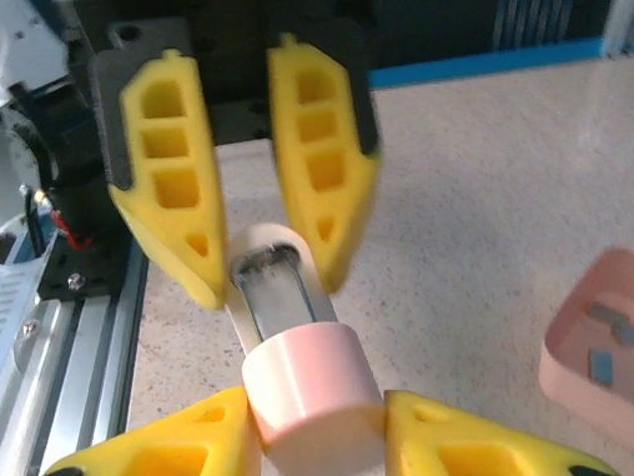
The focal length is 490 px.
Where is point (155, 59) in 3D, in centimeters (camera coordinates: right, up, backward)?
(-4.3, 4.7, -12.8)

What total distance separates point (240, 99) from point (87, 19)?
0.06m

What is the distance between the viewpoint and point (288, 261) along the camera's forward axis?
0.421 ft

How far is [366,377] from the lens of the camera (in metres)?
0.08

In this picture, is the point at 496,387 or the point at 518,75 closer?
the point at 496,387

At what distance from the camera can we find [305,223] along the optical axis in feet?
0.41

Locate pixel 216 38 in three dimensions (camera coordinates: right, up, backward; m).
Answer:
(-0.030, 0.060, -0.146)

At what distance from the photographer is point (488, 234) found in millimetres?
439

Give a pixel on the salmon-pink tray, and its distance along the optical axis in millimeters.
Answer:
(573,397), 292 millimeters

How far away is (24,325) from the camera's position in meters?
0.39

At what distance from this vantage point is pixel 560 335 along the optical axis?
336 millimetres

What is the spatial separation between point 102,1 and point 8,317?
363 millimetres

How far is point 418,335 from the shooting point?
14.17 inches

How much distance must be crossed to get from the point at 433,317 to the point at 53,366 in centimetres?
28.8

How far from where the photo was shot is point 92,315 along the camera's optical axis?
400 millimetres

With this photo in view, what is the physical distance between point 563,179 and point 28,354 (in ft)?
1.67

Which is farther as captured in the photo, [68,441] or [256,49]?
[68,441]

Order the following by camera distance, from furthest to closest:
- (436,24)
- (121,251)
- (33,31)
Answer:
(436,24) → (121,251) → (33,31)

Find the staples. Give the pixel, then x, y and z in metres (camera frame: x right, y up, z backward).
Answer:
(600, 365), at (0.188, -0.084, -0.323)
